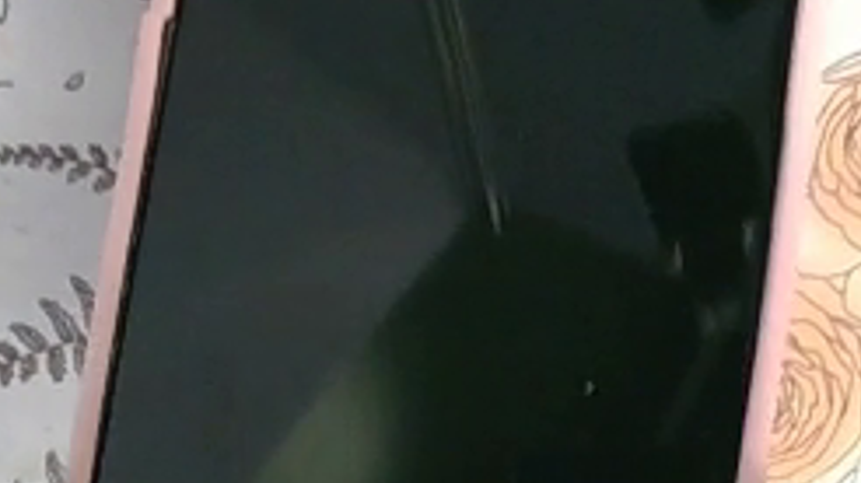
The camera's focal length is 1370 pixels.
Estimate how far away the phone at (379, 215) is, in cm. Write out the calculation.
Actual size ≈ 7.0 cm
Endpoints: (120, 183), (786, 267)
Size in the image = √((786 − 120)² + (267 − 183)²) = 671 px
Depth = focal length × actual size / size in the image = 1370 × 7.0 / 671 = 14.3 cm
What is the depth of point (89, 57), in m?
0.19
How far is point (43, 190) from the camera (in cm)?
20.1
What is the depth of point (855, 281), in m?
0.20
